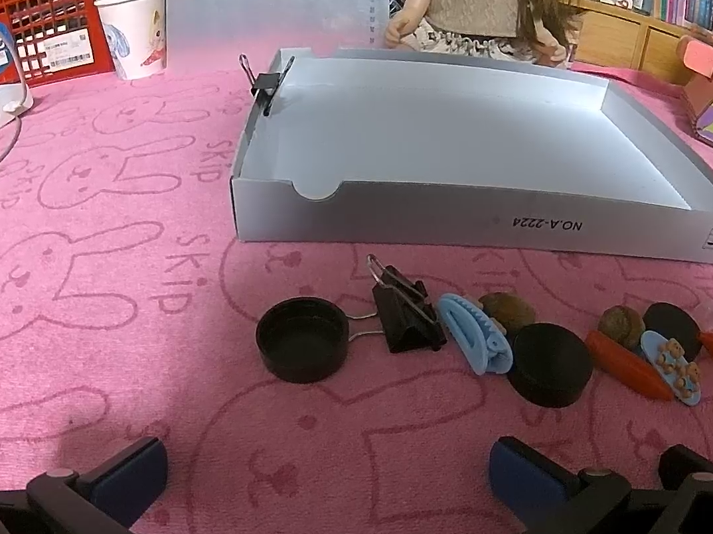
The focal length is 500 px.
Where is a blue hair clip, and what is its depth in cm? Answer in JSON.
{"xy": [475, 332], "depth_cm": 17.5}
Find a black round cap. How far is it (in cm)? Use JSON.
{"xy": [549, 374], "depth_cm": 16.7}
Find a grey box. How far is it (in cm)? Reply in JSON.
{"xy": [375, 146], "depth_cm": 29.7}
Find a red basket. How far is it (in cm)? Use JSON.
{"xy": [51, 2], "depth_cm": 39.8}
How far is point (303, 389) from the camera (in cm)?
17.6
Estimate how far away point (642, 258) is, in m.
0.232
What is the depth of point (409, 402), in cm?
17.2
